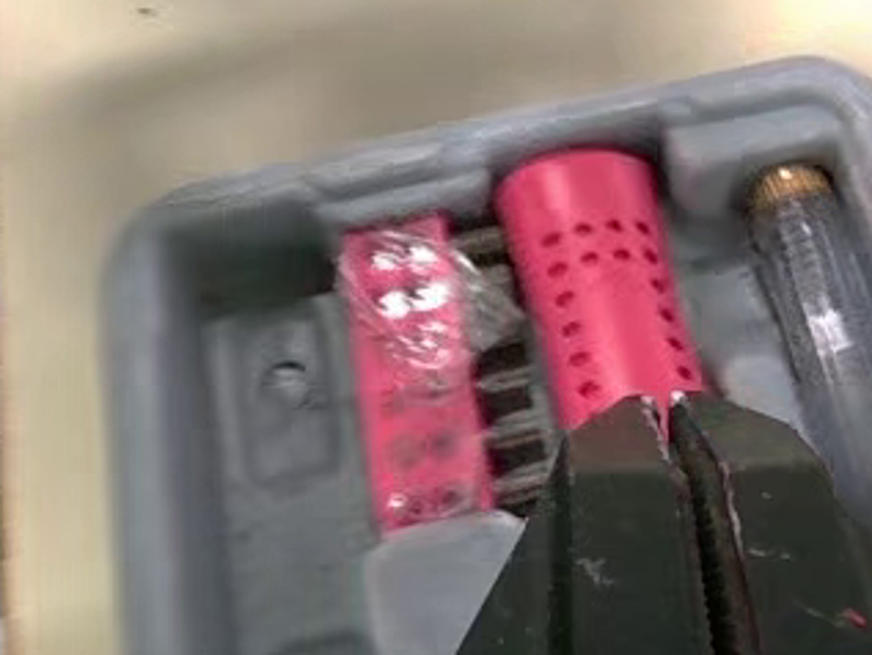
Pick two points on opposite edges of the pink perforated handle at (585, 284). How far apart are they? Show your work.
True span ~ 2.1 cm
Endpoints: (527, 299), (668, 264)
Apparent span = sqrt((668 - 527)**2 + (299 - 264)**2) = 145 px
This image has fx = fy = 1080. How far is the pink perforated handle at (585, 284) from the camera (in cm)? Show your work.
Depth = focal length * true span / apparent span = 1080 * 2.1 / 145 = 15.6 cm
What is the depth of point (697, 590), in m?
0.07
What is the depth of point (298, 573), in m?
0.15
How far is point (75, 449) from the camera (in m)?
0.17
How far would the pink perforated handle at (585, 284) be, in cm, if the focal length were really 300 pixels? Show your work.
Depth = focal length * true span / apparent span = 300 * 2.1 / 145 = 4.3 cm
